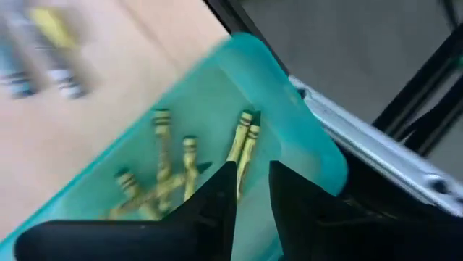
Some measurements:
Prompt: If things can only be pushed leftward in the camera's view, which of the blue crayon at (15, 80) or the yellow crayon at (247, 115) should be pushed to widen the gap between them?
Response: the blue crayon

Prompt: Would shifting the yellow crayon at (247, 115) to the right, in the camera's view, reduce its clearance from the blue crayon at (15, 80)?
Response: no

